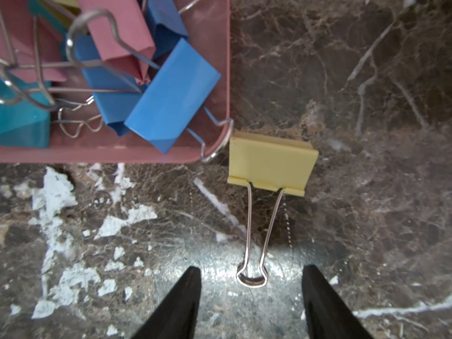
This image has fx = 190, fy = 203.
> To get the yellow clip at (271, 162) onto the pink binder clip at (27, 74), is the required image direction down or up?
up
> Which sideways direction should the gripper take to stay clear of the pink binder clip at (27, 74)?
right
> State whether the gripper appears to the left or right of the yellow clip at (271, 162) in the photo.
left
